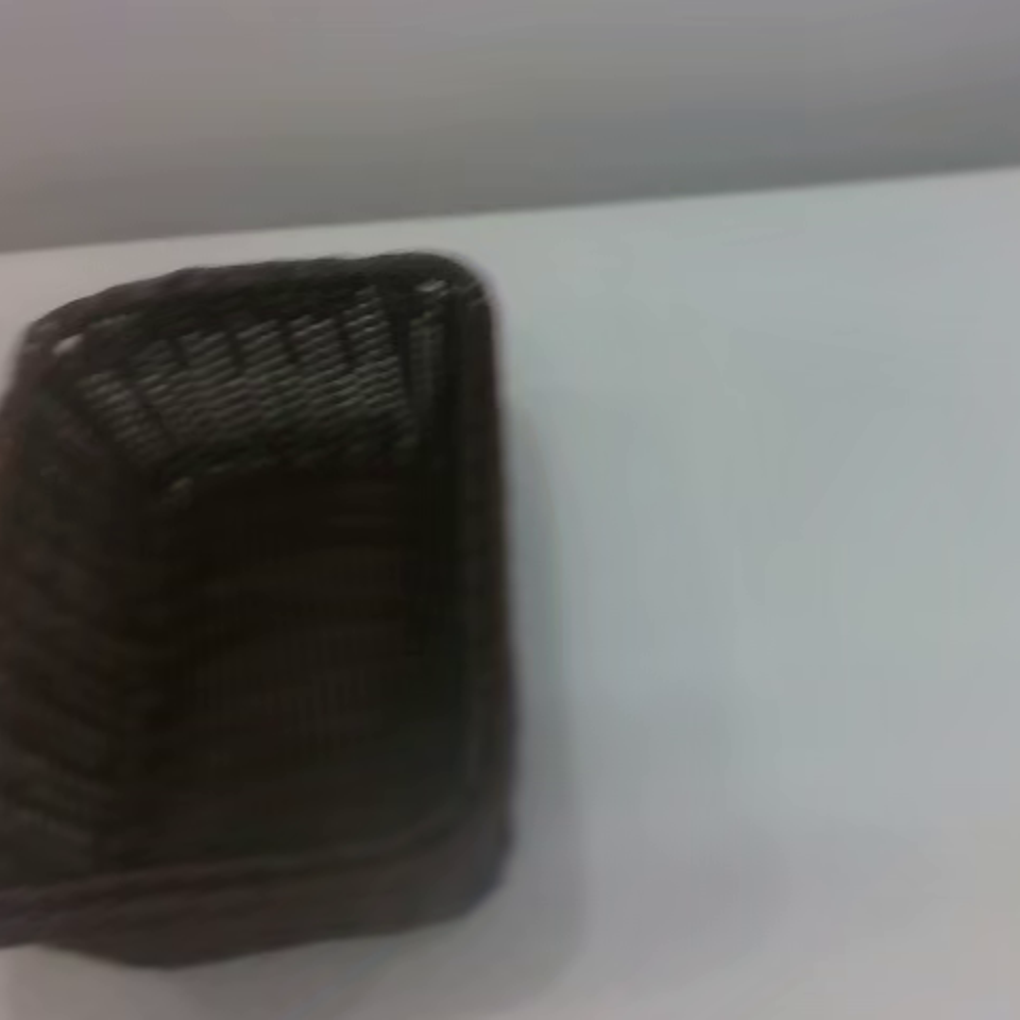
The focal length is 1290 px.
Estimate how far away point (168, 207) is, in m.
0.722
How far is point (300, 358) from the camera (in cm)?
54.2
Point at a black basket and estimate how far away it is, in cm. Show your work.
Pixel: (247, 617)
Endpoints: (251, 264), (251, 953)
Size in the image = 953 − 264 = 689 px
Physical size ≈ 26.5 cm
Distance = focal length × physical size ÷ size in the image = 1290 × 26.5 ÷ 689 = 49.6 cm
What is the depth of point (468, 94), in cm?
68.8
